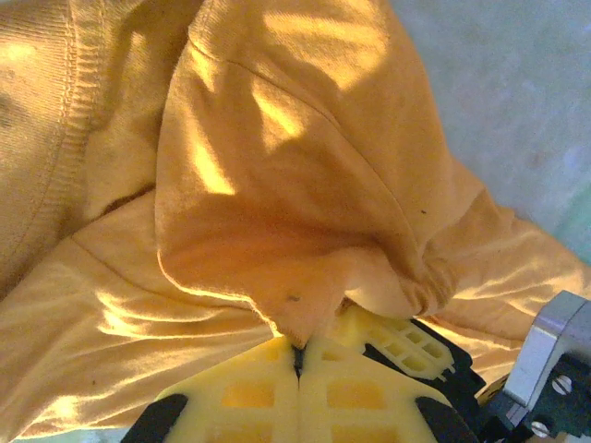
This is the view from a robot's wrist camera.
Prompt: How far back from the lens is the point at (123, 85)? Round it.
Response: 11 cm

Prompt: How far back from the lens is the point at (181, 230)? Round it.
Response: 13 cm

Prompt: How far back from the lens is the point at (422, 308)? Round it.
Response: 21 cm

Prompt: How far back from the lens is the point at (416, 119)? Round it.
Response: 16 cm

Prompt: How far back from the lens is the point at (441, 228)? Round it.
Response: 20 cm

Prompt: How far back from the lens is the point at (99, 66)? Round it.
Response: 10 cm

